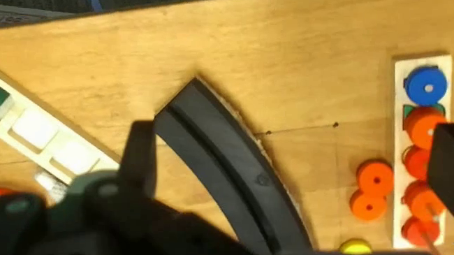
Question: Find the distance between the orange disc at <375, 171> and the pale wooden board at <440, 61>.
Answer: Best guess: 13 cm.

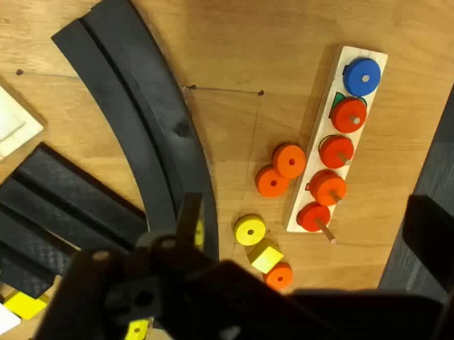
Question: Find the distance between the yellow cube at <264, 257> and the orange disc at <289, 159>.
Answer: Best guess: 13 cm.

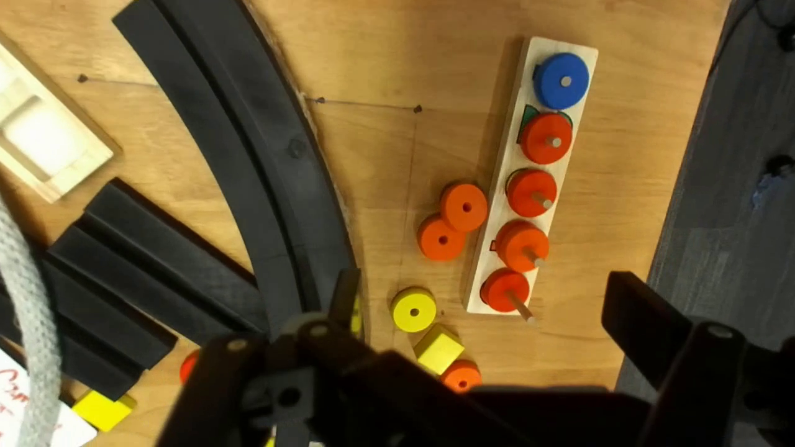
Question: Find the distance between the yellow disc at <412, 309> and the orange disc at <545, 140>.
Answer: Best guess: 17 cm.

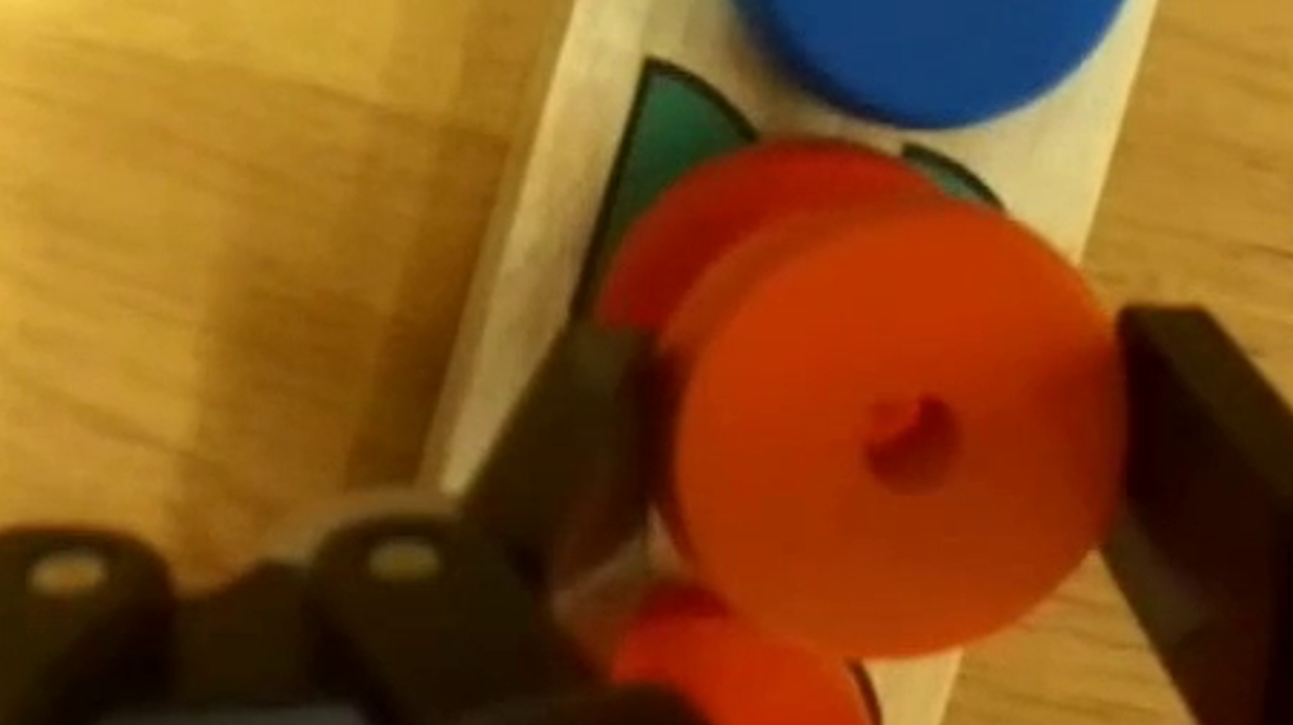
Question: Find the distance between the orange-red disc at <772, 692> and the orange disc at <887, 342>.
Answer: Best guess: 4 cm.

